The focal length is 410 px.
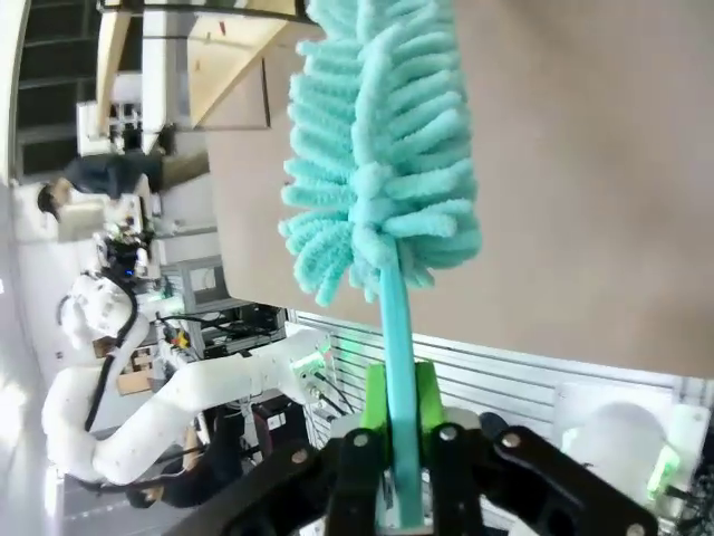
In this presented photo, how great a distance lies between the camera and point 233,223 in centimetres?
102.1

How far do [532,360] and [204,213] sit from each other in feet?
11.151

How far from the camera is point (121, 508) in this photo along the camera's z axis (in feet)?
12.470

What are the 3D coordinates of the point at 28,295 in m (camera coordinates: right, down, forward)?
(-5.171, 0.269, 5.119)

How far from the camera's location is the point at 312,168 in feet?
0.503

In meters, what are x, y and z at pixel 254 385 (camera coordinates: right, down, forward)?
(-0.219, 0.250, 0.910)

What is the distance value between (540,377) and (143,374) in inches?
142.05

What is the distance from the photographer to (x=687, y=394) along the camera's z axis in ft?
1.158

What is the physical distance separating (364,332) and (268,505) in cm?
78.7

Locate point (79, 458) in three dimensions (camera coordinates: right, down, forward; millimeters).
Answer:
(-572, 382, 671)

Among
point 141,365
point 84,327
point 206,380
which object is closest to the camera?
point 206,380

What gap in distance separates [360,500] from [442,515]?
1.9cm

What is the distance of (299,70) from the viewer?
66.5 cm

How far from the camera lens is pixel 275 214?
0.829 meters

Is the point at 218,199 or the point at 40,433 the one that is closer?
the point at 218,199

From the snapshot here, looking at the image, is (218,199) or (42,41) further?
(42,41)

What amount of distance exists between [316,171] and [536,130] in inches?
11.76

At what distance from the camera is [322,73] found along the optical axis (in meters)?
0.149

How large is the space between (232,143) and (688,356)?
3.300 feet

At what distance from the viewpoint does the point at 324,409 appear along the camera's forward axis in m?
1.047

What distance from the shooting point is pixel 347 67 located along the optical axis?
0.477ft

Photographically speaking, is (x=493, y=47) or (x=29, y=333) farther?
(x=29, y=333)

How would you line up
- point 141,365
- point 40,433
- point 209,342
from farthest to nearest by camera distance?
point 40,433, point 141,365, point 209,342
